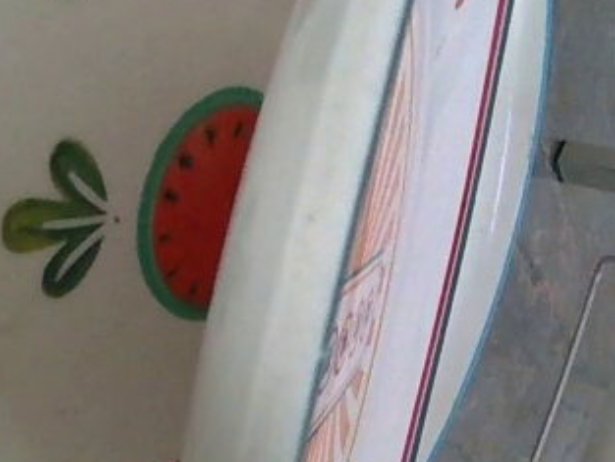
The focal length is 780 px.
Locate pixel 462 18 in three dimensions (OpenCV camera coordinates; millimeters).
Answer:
(30, -42, 160)

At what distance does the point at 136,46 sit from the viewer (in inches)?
4.17

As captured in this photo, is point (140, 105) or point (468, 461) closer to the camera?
point (140, 105)

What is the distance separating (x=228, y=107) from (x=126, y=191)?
0.082 feet

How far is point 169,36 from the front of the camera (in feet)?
0.364

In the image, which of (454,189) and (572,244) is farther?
(572,244)

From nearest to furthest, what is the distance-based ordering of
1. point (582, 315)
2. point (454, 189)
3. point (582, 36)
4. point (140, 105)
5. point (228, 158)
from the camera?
point (140, 105) → point (228, 158) → point (454, 189) → point (582, 36) → point (582, 315)

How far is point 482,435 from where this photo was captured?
12.77 inches

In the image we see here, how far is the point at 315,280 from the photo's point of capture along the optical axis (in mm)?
54

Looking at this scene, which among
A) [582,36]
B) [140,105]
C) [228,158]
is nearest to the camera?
[140,105]

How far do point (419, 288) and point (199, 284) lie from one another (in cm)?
6.9

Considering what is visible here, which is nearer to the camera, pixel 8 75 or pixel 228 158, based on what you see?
pixel 8 75

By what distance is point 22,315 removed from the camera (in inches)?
3.89

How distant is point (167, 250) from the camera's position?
122 mm

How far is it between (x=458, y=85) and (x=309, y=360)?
0.129 metres

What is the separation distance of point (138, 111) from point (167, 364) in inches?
1.72

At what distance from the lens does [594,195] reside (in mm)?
372

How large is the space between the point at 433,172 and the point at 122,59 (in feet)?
0.292

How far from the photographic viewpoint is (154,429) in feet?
0.421

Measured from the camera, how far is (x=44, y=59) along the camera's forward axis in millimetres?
93

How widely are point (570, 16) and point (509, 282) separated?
0.315ft

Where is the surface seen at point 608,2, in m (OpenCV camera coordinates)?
(0.114, -0.087, 0.321)

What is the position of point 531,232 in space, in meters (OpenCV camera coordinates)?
(0.084, 0.001, 0.311)
